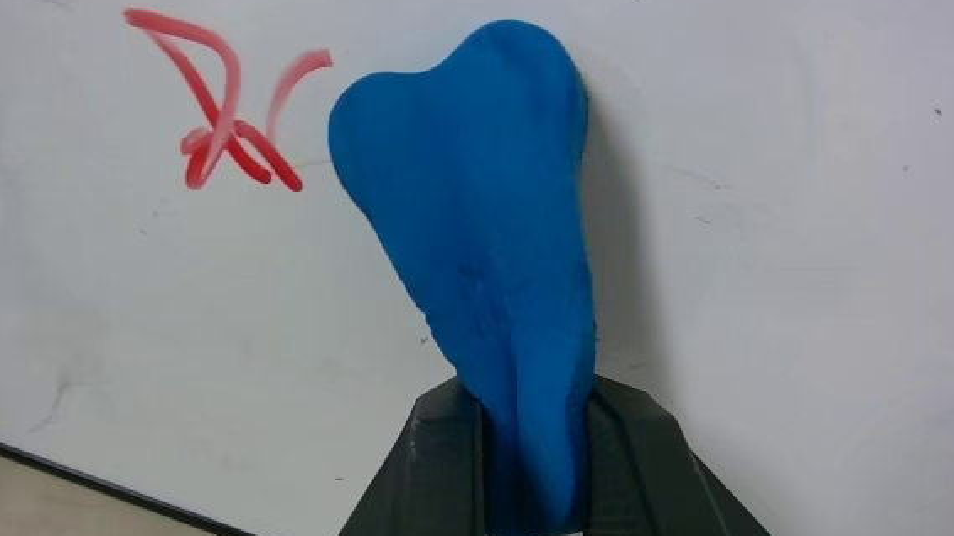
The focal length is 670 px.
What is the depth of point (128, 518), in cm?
15.8
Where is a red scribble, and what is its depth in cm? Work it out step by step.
Location: (204, 145)
Edge pixels: (194, 187), (227, 42)
Span in pixels = sqrt((227 - 194)^2 + (187 - 42)^2) = 149 px
Real span: about 2.5 cm
Depth = focal length * real span / span in pixels = 670 * 2.5 / 149 = 11.2 cm
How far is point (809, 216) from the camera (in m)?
0.09
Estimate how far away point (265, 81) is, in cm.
10.7
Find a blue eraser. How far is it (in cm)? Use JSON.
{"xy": [459, 154], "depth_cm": 8.9}
